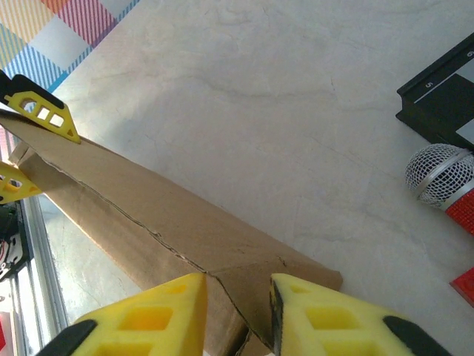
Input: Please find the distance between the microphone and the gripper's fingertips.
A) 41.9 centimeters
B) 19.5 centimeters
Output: B)
